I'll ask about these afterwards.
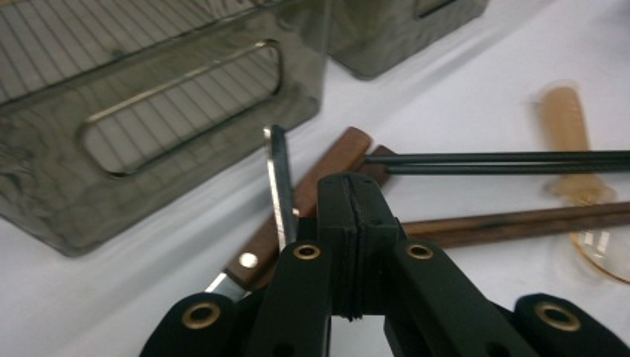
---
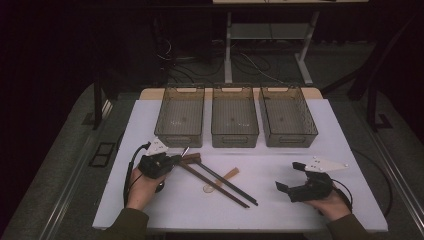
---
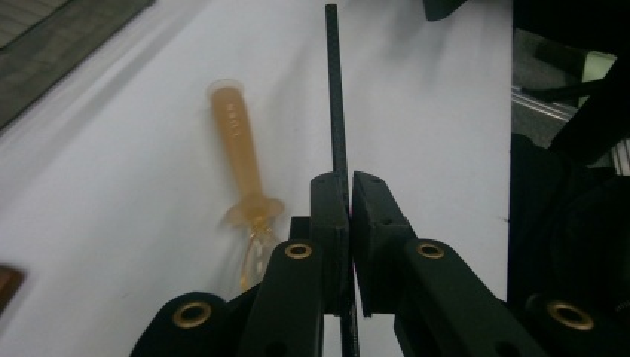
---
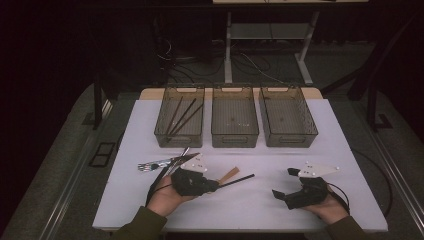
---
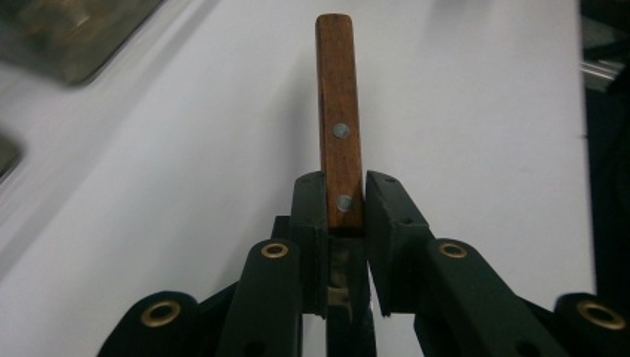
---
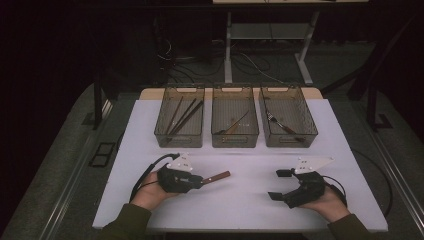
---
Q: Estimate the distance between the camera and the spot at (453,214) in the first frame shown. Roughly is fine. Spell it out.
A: one hundred sixty-two millimetres
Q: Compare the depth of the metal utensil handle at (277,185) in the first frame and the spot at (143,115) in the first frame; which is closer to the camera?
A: the metal utensil handle at (277,185) in the first frame
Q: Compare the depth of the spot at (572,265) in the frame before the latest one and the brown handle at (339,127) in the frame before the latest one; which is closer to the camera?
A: the brown handle at (339,127) in the frame before the latest one
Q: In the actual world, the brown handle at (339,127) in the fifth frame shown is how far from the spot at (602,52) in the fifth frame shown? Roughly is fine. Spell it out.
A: one thousand four hundred fifty-four millimetres
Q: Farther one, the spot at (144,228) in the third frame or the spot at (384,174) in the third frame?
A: the spot at (384,174) in the third frame
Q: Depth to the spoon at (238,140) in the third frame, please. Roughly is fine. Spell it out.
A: one hundred sixty-five millimetres
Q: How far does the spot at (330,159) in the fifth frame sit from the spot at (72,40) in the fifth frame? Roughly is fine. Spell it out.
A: one hundred forty-seven millimetres
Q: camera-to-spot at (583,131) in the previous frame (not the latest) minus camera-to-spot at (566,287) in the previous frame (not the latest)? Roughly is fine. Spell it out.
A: forty millimetres
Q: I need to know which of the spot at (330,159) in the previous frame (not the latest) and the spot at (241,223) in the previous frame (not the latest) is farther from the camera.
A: the spot at (241,223) in the previous frame (not the latest)
